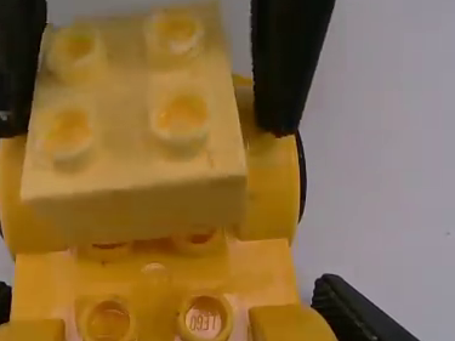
Prompt: Vertical offset of the pale yellow two-by-two brick w.r.t. gripper axis, end-effector frame.
Response: Measured in the wrist cam image, the pale yellow two-by-two brick's vertical distance from the end effector's aim line is 43 mm up.

Prompt: sideways move needed to align with the pale yellow two-by-two brick?
Response: The off-center distance of the pale yellow two-by-two brick from the gripper centerline is 5 mm to the left.

